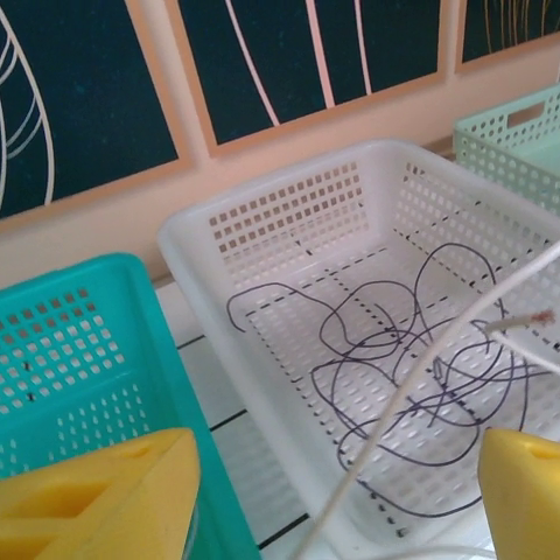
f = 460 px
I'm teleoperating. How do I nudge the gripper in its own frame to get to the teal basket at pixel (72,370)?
left: 22.2 centimetres, down: 16.7 centimetres and forward: 24.5 centimetres
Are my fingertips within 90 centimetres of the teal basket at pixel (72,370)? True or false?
true
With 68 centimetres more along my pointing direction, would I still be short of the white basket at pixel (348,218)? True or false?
false
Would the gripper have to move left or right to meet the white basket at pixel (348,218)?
right
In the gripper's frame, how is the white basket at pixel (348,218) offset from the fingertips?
right: 1.4 centimetres, down: 8.9 centimetres and forward: 41.2 centimetres
